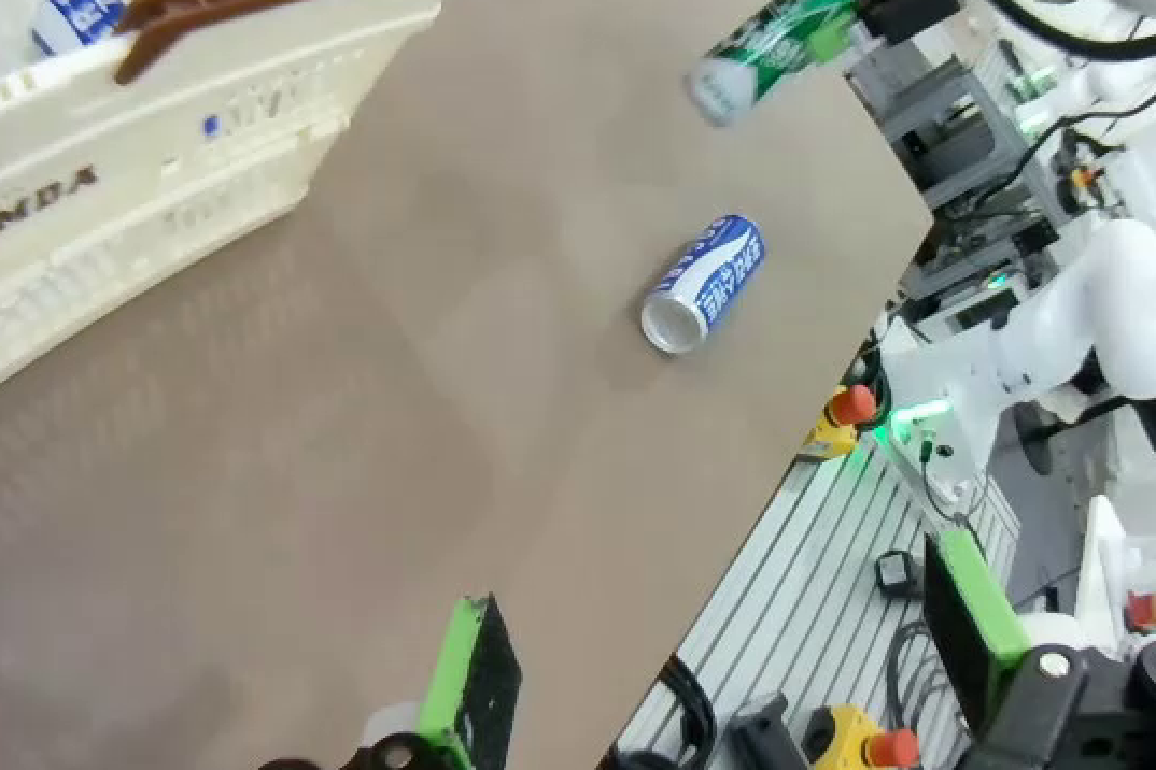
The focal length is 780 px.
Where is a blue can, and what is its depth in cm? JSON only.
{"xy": [700, 284], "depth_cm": 53.8}
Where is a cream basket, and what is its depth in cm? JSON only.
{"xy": [141, 132], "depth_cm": 20.1}
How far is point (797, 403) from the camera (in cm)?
64.3
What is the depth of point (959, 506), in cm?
93.9
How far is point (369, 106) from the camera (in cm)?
43.8
